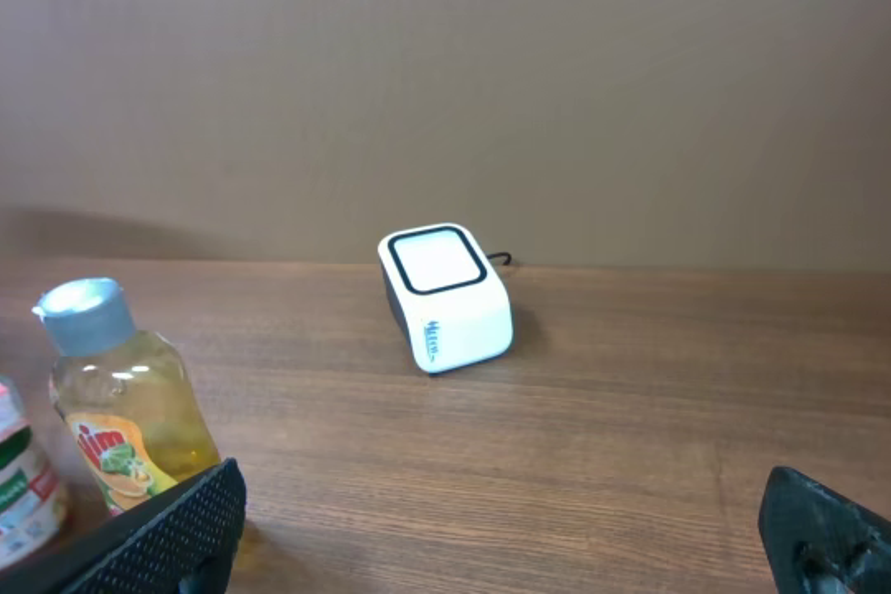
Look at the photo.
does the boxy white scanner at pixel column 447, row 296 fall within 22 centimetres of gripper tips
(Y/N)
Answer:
N
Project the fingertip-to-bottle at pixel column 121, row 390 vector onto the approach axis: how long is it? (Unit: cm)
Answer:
Depth-wise, along the approach, the bottle at pixel column 121, row 390 lies in front of the fingers by 12.9 centimetres.
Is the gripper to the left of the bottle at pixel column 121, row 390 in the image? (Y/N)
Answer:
N
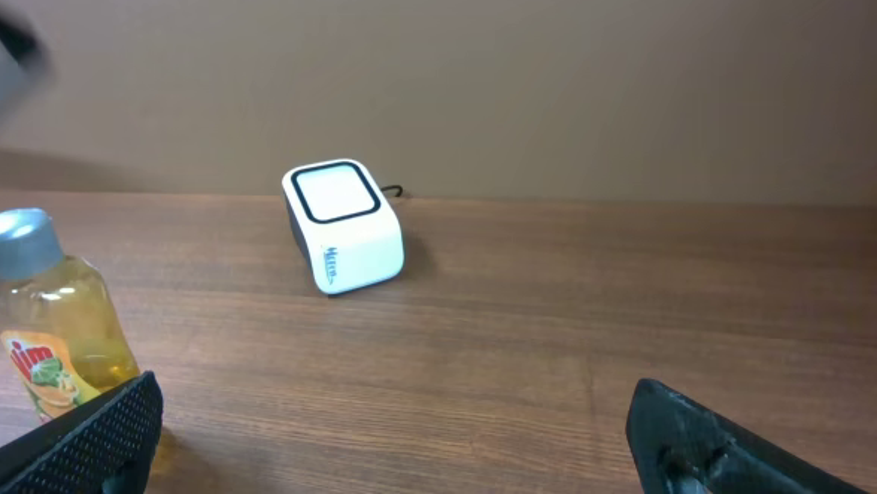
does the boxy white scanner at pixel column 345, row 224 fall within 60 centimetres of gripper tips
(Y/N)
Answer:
Y
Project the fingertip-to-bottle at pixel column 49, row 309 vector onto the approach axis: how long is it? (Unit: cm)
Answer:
Depth-wise, along the approach, the bottle at pixel column 49, row 309 lies in front of the fingers by 13.0 centimetres.
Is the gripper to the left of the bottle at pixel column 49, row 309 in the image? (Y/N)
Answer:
N
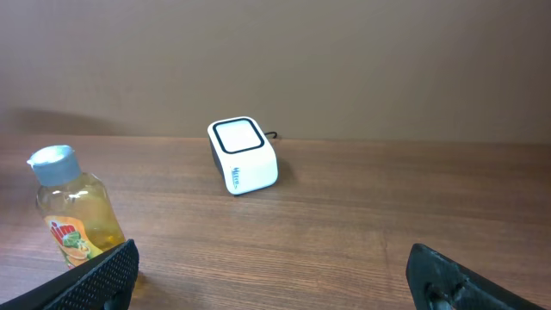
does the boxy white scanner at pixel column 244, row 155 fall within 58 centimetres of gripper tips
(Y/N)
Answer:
Y
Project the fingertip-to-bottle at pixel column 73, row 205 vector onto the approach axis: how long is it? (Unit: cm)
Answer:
Depth-wise, along the approach, the bottle at pixel column 73, row 205 lies in front of the fingers by 12.9 centimetres.
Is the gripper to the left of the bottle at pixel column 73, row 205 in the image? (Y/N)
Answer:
N
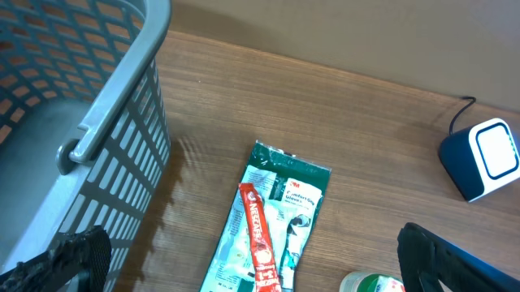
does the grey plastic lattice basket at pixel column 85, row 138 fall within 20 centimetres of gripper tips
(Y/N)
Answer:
Y
